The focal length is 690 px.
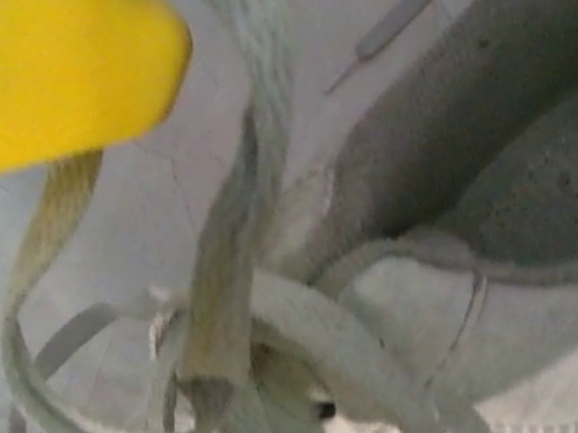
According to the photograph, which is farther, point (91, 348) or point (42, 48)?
point (91, 348)

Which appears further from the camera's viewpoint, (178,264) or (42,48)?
(178,264)

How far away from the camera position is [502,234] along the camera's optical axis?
17.4 cm

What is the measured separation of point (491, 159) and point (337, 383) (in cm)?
9.5

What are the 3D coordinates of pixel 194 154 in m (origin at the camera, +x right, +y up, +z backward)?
(-0.035, 0.023, -0.261)

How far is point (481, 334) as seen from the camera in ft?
0.30

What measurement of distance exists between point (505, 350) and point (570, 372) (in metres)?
0.01

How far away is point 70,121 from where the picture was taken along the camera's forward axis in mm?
81

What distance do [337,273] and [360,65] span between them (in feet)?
0.57

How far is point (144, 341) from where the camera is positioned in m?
0.23

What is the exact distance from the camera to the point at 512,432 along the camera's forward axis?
3.82 inches

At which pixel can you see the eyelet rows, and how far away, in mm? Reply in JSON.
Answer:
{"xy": [269, 418], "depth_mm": 101}

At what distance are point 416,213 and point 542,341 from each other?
0.168ft

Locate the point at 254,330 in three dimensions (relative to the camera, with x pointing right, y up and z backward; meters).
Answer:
(-0.005, -0.015, -0.091)

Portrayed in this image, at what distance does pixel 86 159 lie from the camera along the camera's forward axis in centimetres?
9.1

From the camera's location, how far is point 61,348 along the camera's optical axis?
0.780 ft

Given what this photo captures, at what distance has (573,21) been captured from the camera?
13.5 cm

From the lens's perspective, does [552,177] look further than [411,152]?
Yes
